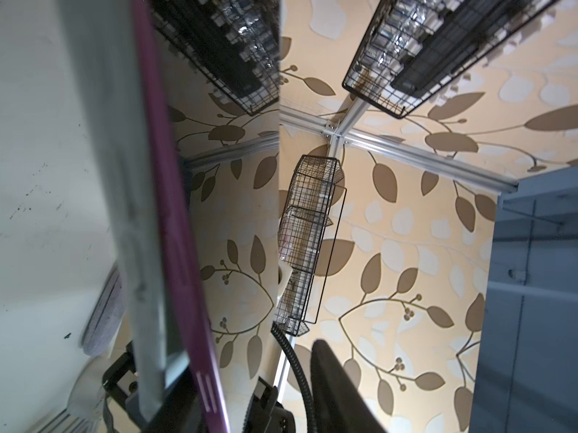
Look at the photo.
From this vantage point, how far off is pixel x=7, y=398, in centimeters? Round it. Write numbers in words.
Twenty-seven centimetres
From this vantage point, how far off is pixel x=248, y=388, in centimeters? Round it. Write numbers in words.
Ten centimetres
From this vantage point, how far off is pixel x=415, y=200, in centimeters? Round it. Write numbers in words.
Seventy-five centimetres
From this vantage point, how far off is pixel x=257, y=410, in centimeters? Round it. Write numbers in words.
Sixteen centimetres
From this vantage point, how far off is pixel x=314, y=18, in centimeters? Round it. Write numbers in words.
Forty-three centimetres
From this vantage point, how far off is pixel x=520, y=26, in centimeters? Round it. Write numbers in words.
Twenty-one centimetres
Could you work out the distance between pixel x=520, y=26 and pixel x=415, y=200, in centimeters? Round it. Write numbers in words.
Fifty-eight centimetres
